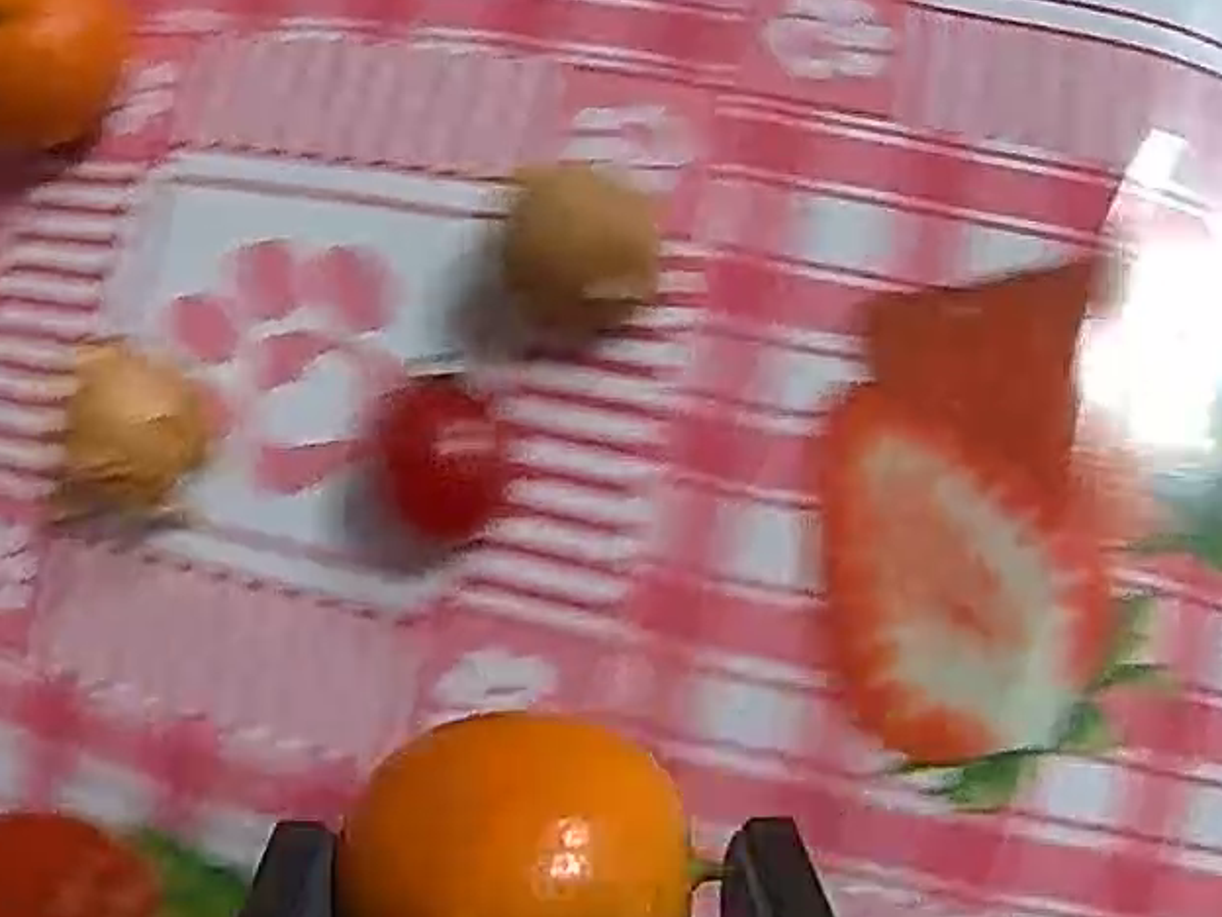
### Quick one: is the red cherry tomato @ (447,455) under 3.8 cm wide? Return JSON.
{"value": true}

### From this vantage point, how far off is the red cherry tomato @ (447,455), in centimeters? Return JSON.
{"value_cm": 16.9}

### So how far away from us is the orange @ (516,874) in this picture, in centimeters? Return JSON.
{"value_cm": 10.6}

